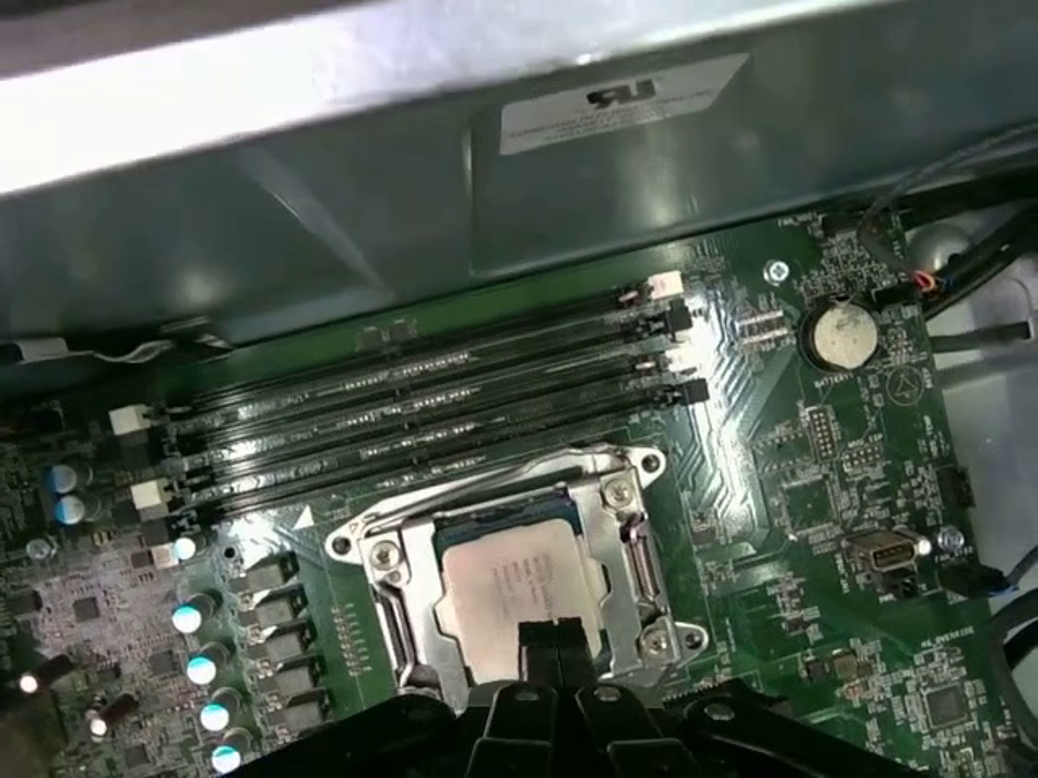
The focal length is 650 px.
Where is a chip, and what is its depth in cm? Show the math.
Location: (946, 704)
Endpoints: (928, 711), (966, 701)
Size in pixels = √((966 - 928)² + (711 - 701)²) = 39 px
Physical size ≈ 1.3 cm
Depth = focal length × physical size / size in pixels = 650 × 1.3 / 39 = 21.7 cm
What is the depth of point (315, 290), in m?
0.150
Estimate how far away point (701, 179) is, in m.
0.131
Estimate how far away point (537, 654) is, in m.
0.137
